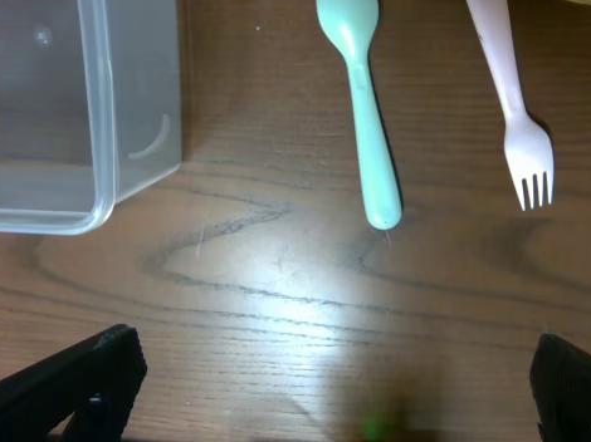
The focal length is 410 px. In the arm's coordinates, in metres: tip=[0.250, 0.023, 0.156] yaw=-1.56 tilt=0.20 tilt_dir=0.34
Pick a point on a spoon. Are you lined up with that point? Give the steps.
Spoon: at (380, 197)
Where the gripper would land: (350, 207)
Offset right in the image ≈ 0.018 m
Offset up in the image ≈ 0.008 m
Image right, in the arm's axes = (cos(yaw), sin(yaw)) = (cos(-1.56), sin(-1.56)) = (0.011, -1.000)
Image up, in the arm's axes = (-sin(yaw), cos(yaw)) = (1.000, 0.011)
Move = offset right · image right + offset up · image up = 0.018 · (0.011, -1.000) + 0.008 · (1.000, 0.011) = (0.008, -0.018) m
Target = tip + move = (0.250, 0.023) + (0.008, -0.018) = (0.258, 0.005) m
Distance to move = √(0.008² + (-0.018)²) = 0.01970 m
Lined up (within 0.02 m)? 0.01970 < 0.02, so yes
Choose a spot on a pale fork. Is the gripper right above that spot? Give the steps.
Pale fork: at (528, 146)
Where the gripper would land: (350, 207)
Offset right in the image ≈ 0.101 m
Offset up in the image ≈ 0.041 m
Image right, in the arm's axes = (cos(yaw), sin(yaw)) = (cos(-1.56), sin(-1.56)) = (0.011, -1.000)
Image up, in the arm's axes = (-sin(yaw), cos(yaw)) = (1.000, 0.011)
Move = offset right · image right + offset up · image up = 0.101 · (0.011, -1.000) + 0.041 · (1.000, 0.011) = (0.042, -0.101) m
Target = tip + move = (0.250, 0.023) + (0.042, -0.101) = (0.292, -0.078) m
Distance to move = √(0.042² + (-0.101)²) = 0.109 m
Lined up (within 0.02 m)? 0.109 ≥ 0.02, so no
